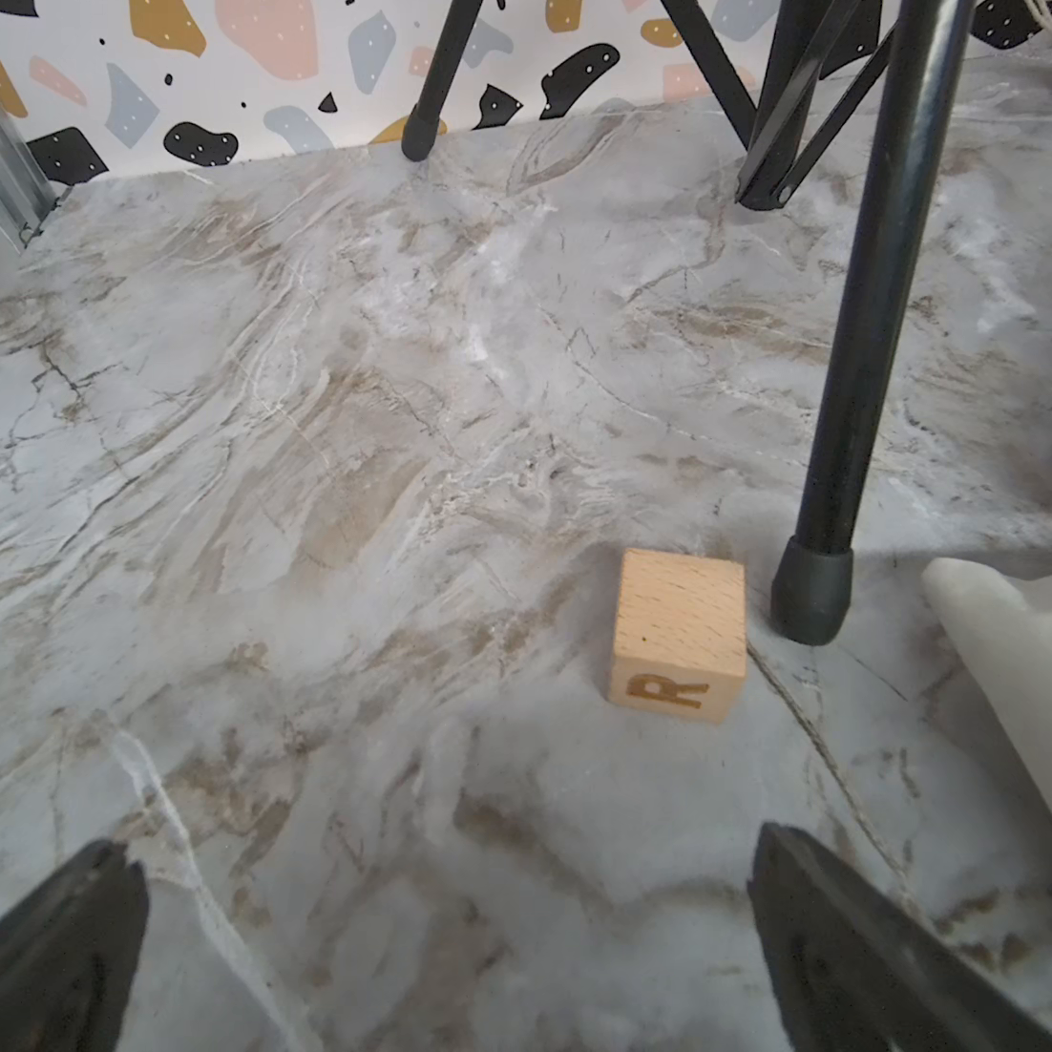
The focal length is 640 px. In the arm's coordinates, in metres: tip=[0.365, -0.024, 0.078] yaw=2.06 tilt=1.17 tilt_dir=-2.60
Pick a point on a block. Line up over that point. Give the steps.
Block: at (678, 648)
Going straight down, the gripper lands at: (484, 941)
Gap right in the image ≈ 0.050 m
Gap up in the image ≈ 0.049 m
Image right, in the arm's axes = (cos(yaw), sin(yaw)) = (cos(2.06), sin(2.06)) = (-0.470, 0.883)
Image up, in the arm's axes = (-sin(yaw), cos(yaw)) = (-0.883, -0.470)
Move = gap right × image right + gap up × image up = 0.050 × (-0.470, 0.883) + 0.049 × (-0.883, -0.470) = (-0.067, 0.021) m
New position = tip + move = (0.365, -0.024) + (-0.067, 0.021) = (0.298, -0.003) m
Distance to move = √((-0.067)² + 0.021²) = 0.070 m
Lined up already (within 0.02 m)? 0.070 ≥ 0.02, so no
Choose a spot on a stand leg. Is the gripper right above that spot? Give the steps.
Stand leg: at (811, 592)
Going straight down, the gripper lands at: (484, 941)
Gap right in the image ≈ 0.088 m
Gap up in the image ≈ 0.064 m
Image right, in the arm's axes = (cos(yaw), sin(yaw)) = (cos(2.06), sin(2.06)) = (-0.470, 0.883)
Image up, in the arm's axes = (-sin(yaw), cos(yaw)) = (-0.883, -0.470)
Move = gap right × image right + gap up × image up = 0.088 × (-0.470, 0.883) + 0.064 × (-0.883, -0.470) = (-0.098, 0.048) m
New position = tip + move = (0.365, -0.024) + (-0.098, 0.048) = (0.267, 0.024) m
Distance to move = √((-0.098)² + 0.048²) = 0.109 m
Lined up (within 0.02 m)? 0.109 ≥ 0.02, so no
